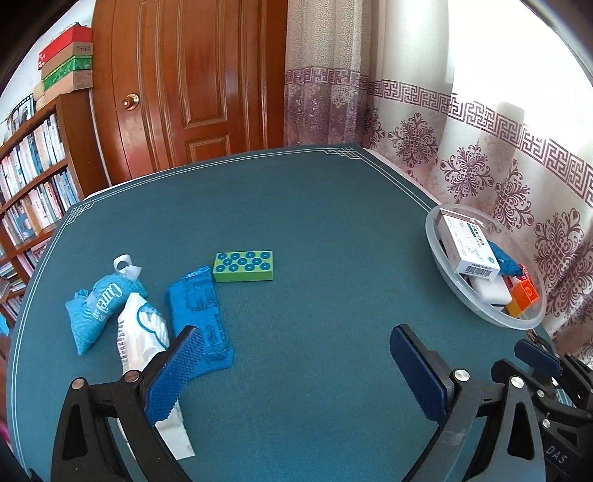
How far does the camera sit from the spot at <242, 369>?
166 millimeters

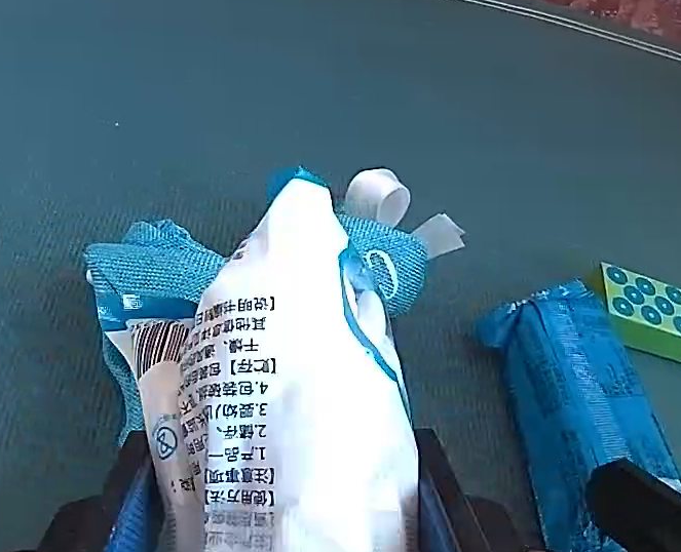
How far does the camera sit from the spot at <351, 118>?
300 millimeters

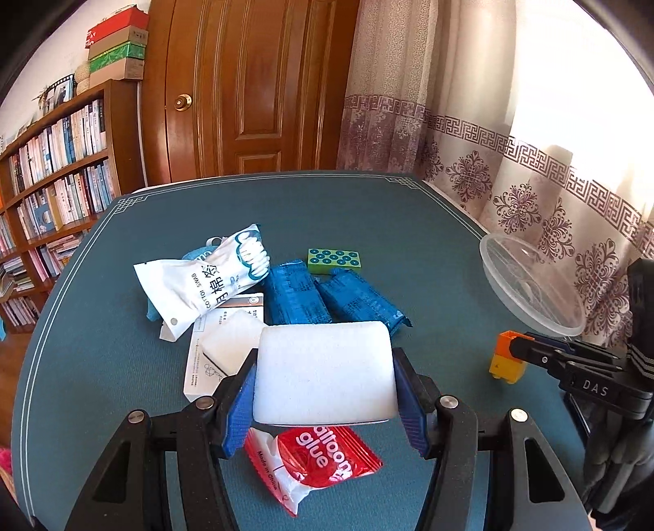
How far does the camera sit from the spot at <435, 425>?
64 millimeters

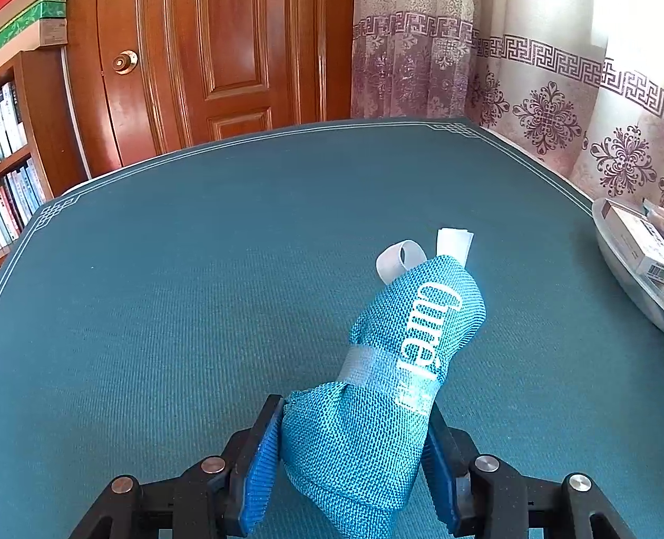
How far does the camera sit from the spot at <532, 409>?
138 millimeters

